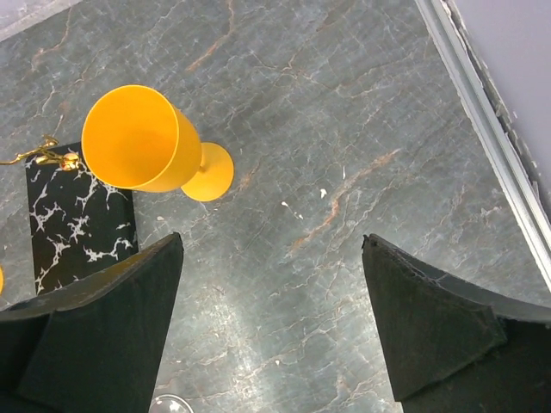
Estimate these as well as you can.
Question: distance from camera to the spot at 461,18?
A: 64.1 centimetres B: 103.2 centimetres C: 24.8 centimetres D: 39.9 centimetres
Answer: D

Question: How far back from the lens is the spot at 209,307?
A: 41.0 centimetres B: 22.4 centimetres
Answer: A

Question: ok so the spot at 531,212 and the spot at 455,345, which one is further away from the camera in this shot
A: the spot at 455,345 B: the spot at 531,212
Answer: B

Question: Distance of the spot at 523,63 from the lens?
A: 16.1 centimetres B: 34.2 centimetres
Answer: B

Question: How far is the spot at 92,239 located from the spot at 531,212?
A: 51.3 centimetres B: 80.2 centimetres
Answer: A

